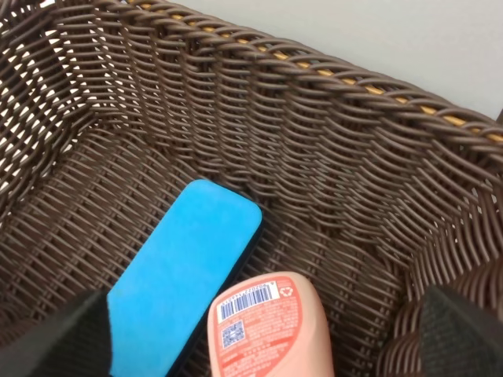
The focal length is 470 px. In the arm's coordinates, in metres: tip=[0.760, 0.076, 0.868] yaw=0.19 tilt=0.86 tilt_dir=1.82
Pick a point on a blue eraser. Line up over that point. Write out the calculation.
Blue eraser: at (161, 298)
Going straight down, the gripper lands at: (279, 372)
Gap right in the picture ≈ -0.063 m
Gap up in the picture ≈ 0.039 m
Picture right, in the arm's axes = (cos(yaw), sin(yaw)) = (cos(0.19), sin(0.19)) = (0.982, 0.189)
Picture up, in the arm's axes = (-sin(yaw), cos(yaw)) = (-0.189, 0.982)
Move = gap right × picture right + gap up × picture up = -0.063 × (0.982, 0.189) + 0.039 × (-0.189, 0.982) = (-0.069, 0.026) m
Target = tip + move = (0.760, 0.076) + (-0.069, 0.026) = (0.691, 0.102) m
Length of the move = √((-0.069)² + 0.026²) = 0.074 m
Lined up to begin with (within 0.02 m)? 0.074 ≥ 0.02, so no
